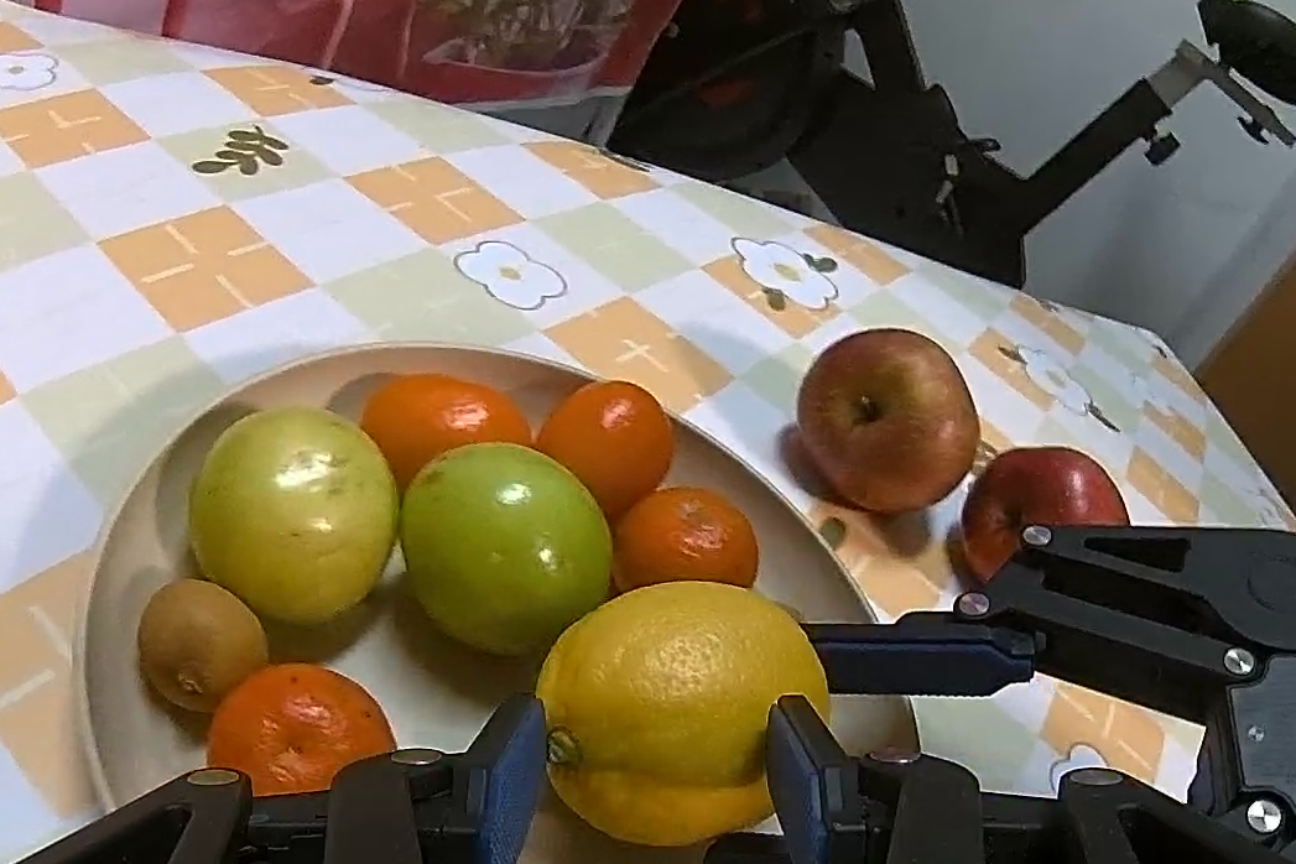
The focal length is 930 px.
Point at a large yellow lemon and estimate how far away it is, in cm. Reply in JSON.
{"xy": [686, 711], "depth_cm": 15.2}
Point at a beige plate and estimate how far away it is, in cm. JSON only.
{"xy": [108, 578], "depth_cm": 16.0}
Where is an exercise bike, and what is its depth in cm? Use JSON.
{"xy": [886, 125], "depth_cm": 123.3}
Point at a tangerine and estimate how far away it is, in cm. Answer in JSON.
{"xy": [300, 729], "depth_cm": 14.9}
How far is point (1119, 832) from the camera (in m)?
0.081
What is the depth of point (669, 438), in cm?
24.9
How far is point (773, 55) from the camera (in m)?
1.257
